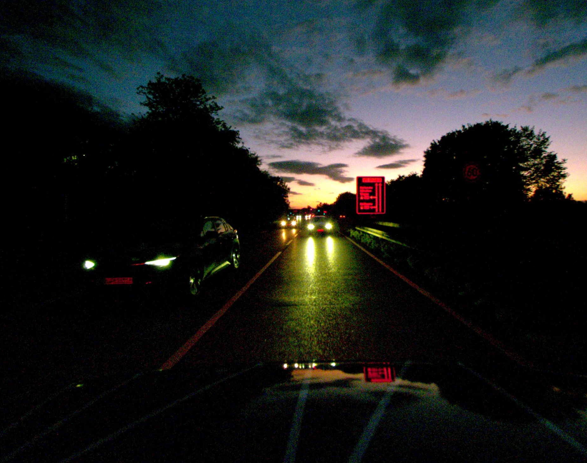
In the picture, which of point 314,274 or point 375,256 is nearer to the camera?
point 314,274

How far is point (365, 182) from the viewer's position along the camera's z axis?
80.3 ft

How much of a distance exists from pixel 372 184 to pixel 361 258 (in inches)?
603

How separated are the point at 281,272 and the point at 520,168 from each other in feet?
95.2

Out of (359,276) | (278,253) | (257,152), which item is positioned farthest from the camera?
(257,152)

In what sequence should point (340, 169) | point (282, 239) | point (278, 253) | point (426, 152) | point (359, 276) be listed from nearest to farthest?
1. point (359, 276)
2. point (278, 253)
3. point (282, 239)
4. point (340, 169)
5. point (426, 152)

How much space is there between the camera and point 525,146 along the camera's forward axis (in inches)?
1059

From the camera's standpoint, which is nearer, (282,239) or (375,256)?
(375,256)

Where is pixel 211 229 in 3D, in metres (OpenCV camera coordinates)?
(-2.02, -0.04, 7.30)

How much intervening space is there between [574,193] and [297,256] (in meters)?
74.9

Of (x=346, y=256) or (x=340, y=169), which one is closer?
(x=346, y=256)

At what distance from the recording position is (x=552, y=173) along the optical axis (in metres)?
23.8

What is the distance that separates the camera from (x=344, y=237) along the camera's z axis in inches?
775

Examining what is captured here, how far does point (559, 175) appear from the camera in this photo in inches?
940

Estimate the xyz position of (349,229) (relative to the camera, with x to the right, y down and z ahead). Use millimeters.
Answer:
(4513, -117, 22885)

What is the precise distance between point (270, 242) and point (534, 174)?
2488 centimetres

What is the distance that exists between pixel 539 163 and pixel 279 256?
3229cm

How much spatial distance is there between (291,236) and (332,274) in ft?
48.2

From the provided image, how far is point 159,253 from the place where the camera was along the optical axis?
18.7ft

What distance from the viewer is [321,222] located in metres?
23.9

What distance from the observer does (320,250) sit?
13319 millimetres

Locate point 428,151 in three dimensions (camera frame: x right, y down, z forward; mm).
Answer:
(18239, -10782, 37116)

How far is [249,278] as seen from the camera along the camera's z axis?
7.90 m
